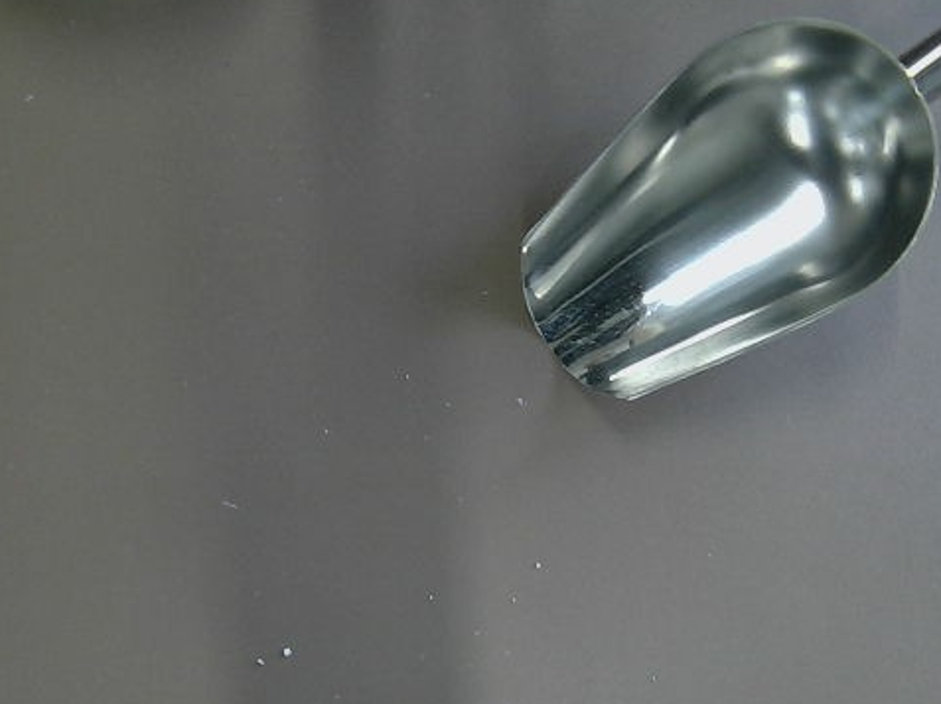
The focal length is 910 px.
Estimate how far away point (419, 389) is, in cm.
34.6
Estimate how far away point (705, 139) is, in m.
0.313
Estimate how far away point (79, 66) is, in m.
0.347
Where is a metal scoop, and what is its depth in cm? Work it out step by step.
Location: (746, 200)
Edge pixels: (722, 41), (906, 249)
Apparent size = sqrt((906 - 722)^2 + (249 - 41)^2) = 278 px
True size ≈ 9.2 cm
Depth = focal length * true size / apparent size = 910 * 9.2 / 278 = 30.1 cm
